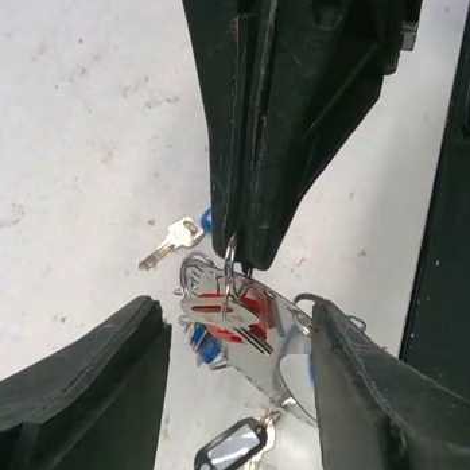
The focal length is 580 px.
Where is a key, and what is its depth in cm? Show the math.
Pixel: (185, 232)
Opposite edges: (147, 256), (199, 225)
Span in the image = sqrt((199 - 147)**2 + (256 - 225)**2) = 61 px
Real span ~ 4.4 cm
Distance from the camera = focal length * real span / span in the image = 580 * 4.4 / 61 = 41.8 cm
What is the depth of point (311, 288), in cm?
40.0
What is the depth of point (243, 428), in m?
0.355
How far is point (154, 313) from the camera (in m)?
0.131
